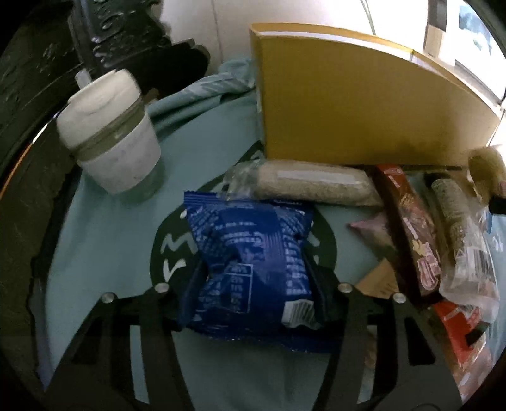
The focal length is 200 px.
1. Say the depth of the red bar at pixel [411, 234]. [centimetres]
9.4
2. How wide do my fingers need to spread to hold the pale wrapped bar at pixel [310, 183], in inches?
1.2
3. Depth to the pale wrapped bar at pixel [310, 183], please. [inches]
5.4
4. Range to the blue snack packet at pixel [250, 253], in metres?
0.086
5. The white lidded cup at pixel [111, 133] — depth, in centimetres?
10.9
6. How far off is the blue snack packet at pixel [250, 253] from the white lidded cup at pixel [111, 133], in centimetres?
12.8
